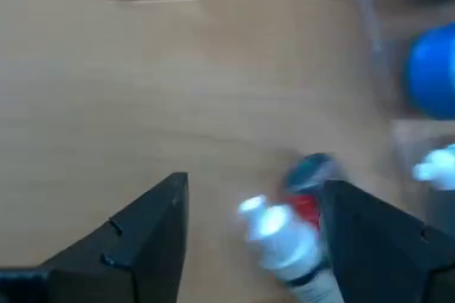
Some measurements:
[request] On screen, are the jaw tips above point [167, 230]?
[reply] Yes.
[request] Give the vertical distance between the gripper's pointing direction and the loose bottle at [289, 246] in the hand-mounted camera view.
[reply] Move 2.3 cm down.
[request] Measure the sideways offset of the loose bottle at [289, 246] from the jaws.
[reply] Best guess: 1.2 cm to the right.
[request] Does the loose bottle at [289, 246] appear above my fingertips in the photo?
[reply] No.
